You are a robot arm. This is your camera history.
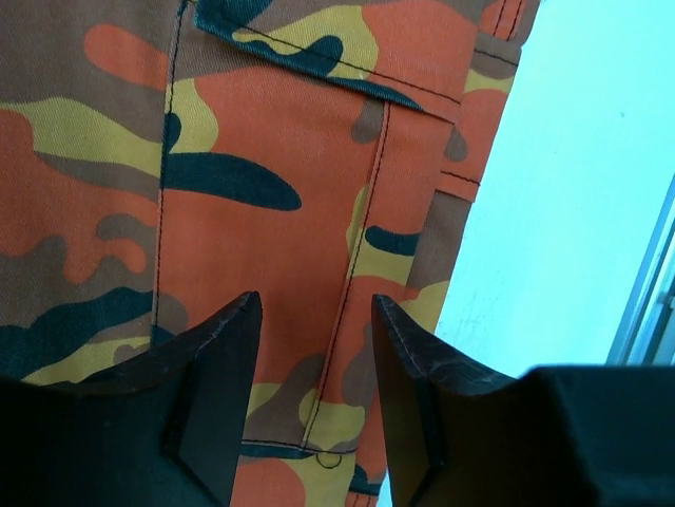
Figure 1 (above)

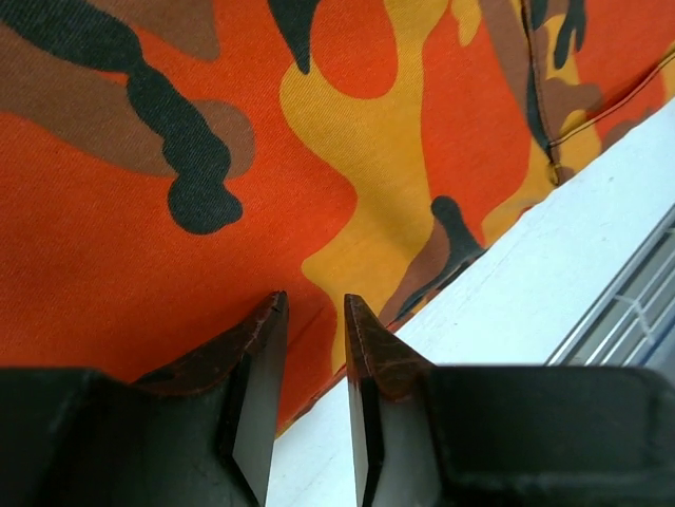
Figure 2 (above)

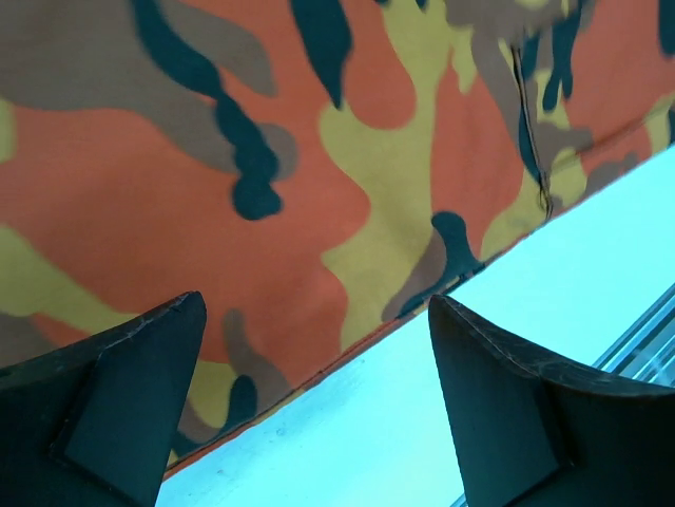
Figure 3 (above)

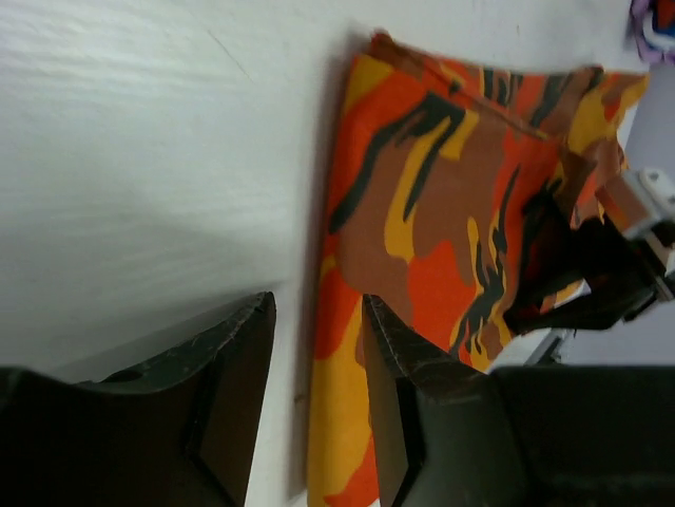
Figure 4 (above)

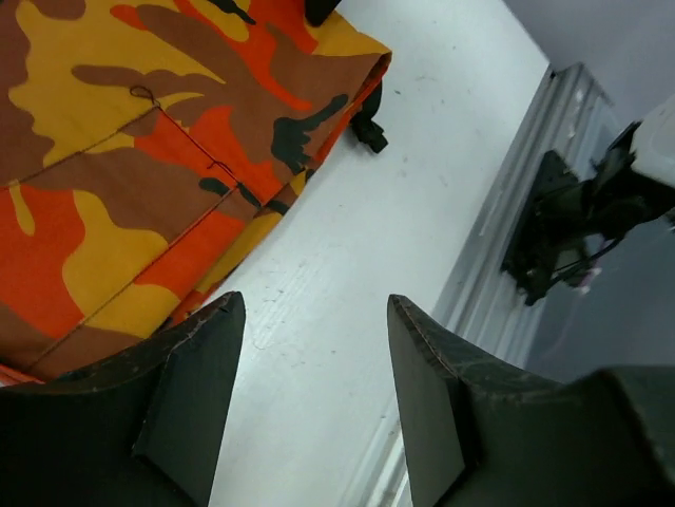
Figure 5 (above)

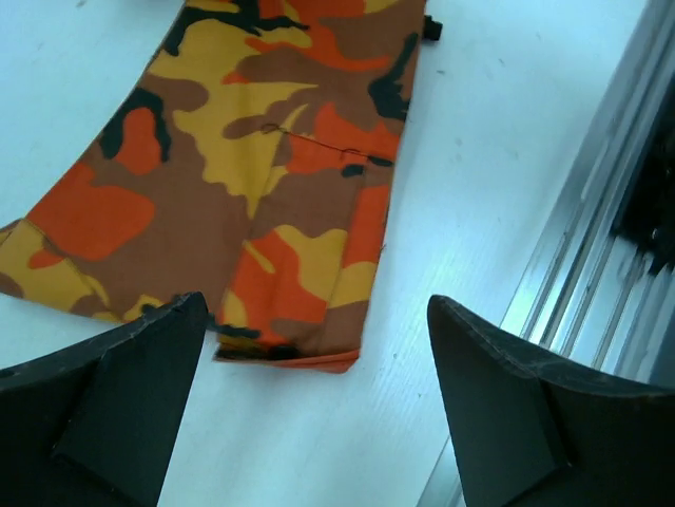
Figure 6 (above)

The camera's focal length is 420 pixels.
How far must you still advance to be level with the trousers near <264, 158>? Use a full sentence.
Along where the gripper points, the separation between its tips and the trousers near <264, 158> is 18.5cm.
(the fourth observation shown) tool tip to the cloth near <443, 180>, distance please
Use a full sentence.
The separation between the fingertips and the cloth near <443, 180> measures 10.2cm.
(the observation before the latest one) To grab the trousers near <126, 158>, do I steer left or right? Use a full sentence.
The trousers near <126, 158> is positioned to the gripper's left.
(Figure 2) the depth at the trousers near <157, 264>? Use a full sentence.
The depth of the trousers near <157, 264> is 12.8cm.
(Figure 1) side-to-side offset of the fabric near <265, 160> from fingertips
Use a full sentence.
I need to move sideways to line up with the fabric near <265, 160>, and the move is 1.9cm to the left.
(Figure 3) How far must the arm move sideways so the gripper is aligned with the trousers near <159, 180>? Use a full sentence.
Measured sideways from the fingers, the position of the trousers near <159, 180> is 6.1cm to the left.
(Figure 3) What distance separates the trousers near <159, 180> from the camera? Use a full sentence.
Looking through the camera, the trousers near <159, 180> is about 16.1cm away.
